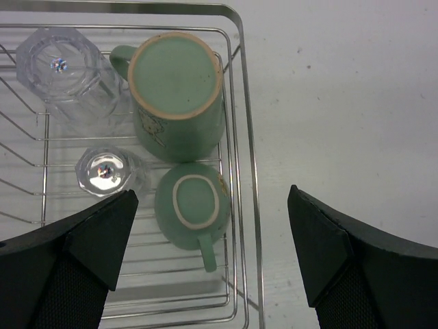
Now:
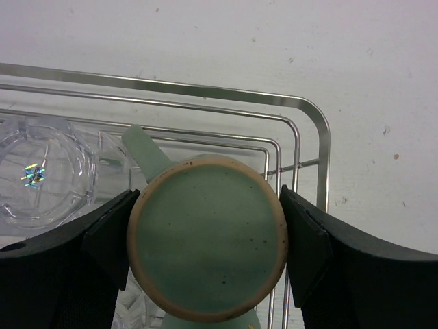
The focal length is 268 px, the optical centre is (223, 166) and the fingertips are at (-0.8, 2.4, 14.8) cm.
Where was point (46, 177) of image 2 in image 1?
[67, 66]
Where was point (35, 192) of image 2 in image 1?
[61, 76]
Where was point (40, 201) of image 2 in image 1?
[65, 80]
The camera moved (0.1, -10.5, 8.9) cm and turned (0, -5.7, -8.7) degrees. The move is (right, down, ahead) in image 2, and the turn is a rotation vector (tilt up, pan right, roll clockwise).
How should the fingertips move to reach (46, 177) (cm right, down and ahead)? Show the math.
Same point in image 1: (67, 66)
Lens distortion: small
Corrected for the turn = (67, 66) rotated by (0, 5.7, 8.7) degrees = (116, 51)
Shift in y = 51 - 177 = -126 px
Pixels from centre = 51 - 166 = -115 px
Depth = (focal length * move down - pixels from centre * move ahead) / shift = (268 * (-10.5) - (-115) * 8.9) / (-126) = (-2814 - (-1023.5)) / (-126) = -1790.5 / (-126) = 14.2 cm
Right of the camera = (x - centre x) * depth / focal length = (46 - 223) * 14.2 / 268 = -9.4 cm
Down from the camera = (y - centre y) * depth / focal length = (177 - 166) * 14.2 / 268 = 0.6 cm
From the fingertips = (right, down, depth) - fingertips = (-9.4, 0.6, 14.2) - (-0.8, 2.4, 14.8) = (-8.6, -1.8, -0.6) cm
Between the fingers? no
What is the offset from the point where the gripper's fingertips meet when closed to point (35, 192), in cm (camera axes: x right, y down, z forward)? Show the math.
Same point in image 1: (61, 76)
Lens distortion: small
Corrected for the turn = (61, 76) rotated by (0, 5.7, 8.7) degrees = (110, 60)
Shift in y = 60 - 192 = -132 px
Pixels from centre = 60 - 166 = -106 px
Depth = (focal length * move down - pixels from centre * move ahead) / shift = (268 * (-10.5) - (-106) * 8.9) / (-132) = (-2814 - (-943.4)) / (-132) = -1870.6 / (-132) = 14.2 cm
Right of the camera = (x - centre x) * depth / focal length = (35 - 223) * 14.2 / 268 = -10.0 cm
Down from the camera = (y - centre y) * depth / focal length = (192 - 166) * 14.2 / 268 = 1.4 cm
From the fingertips = (right, down, depth) - fingertips = (-10.0, 1.4, 14.2) - (-0.8, 2.4, 14.8) = (-9.2, -1.0, -0.6) cm
Between the fingers? no
